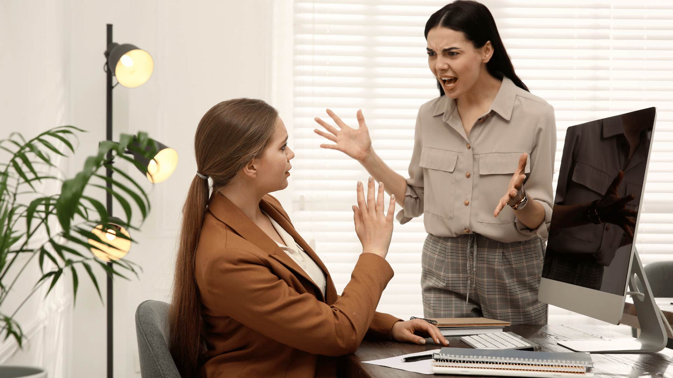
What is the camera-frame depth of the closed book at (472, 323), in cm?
151.4
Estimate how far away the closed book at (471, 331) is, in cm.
148.7
